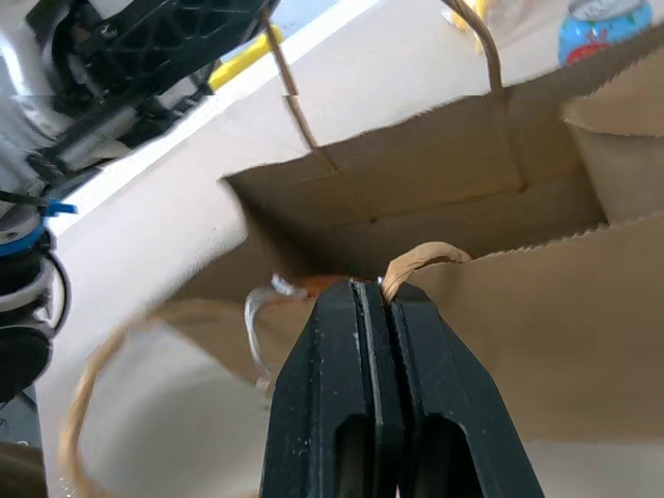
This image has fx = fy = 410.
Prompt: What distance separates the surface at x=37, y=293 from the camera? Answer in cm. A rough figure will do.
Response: The depth is 27 centimetres.

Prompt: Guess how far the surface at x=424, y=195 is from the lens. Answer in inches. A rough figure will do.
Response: About 8 inches from the camera.

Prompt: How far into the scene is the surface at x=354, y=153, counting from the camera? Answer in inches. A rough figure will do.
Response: That's 8 inches.

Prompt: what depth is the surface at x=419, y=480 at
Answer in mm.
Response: Roughly 61 millimetres from the viewpoint.

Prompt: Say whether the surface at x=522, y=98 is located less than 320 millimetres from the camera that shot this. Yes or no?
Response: yes

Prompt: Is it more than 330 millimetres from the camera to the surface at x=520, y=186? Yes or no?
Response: no

